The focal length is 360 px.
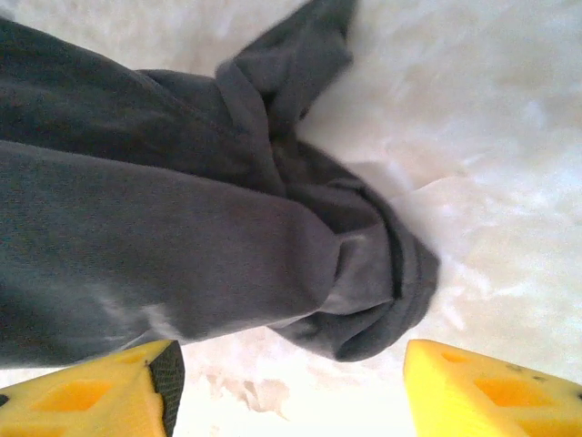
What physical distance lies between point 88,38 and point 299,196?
0.385 metres

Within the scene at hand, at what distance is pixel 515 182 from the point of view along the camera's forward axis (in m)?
0.209

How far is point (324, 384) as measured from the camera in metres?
0.245

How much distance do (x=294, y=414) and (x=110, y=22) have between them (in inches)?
18.11

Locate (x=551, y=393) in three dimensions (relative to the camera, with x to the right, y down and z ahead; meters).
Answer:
(0.047, 0.031, 0.063)

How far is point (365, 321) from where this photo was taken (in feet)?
0.698

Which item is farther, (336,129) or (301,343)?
(336,129)

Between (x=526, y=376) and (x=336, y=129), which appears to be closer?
(x=526, y=376)

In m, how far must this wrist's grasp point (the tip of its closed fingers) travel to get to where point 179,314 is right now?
0.067

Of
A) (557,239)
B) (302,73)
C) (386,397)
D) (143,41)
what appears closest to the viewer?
(557,239)

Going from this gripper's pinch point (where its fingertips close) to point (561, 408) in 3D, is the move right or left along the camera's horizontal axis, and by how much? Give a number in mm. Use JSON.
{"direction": "right", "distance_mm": 44}

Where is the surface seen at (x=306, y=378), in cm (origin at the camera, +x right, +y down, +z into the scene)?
(1.0, 11.0, 25.1)

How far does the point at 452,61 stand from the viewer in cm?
23.5

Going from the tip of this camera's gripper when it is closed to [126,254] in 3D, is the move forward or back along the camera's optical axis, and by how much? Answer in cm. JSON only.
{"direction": "forward", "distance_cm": 3.5}

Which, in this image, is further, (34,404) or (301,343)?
(301,343)

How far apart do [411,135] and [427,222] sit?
60 millimetres

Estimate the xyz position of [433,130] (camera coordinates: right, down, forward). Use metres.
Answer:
(0.094, -0.060, 0.235)

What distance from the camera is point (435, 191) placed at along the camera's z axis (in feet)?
0.751

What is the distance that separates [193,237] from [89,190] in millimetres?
41

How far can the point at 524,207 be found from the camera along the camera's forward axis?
0.205 meters

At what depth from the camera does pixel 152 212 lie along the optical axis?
138mm

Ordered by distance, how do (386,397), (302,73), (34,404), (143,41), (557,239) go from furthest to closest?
(143,41), (302,73), (386,397), (557,239), (34,404)

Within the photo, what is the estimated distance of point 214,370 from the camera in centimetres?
28.7

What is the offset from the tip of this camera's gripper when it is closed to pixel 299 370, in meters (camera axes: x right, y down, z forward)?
(0.005, 0.070, 0.161)

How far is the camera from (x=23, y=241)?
11.2cm

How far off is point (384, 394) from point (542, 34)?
9.50 inches

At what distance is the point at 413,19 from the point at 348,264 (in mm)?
182
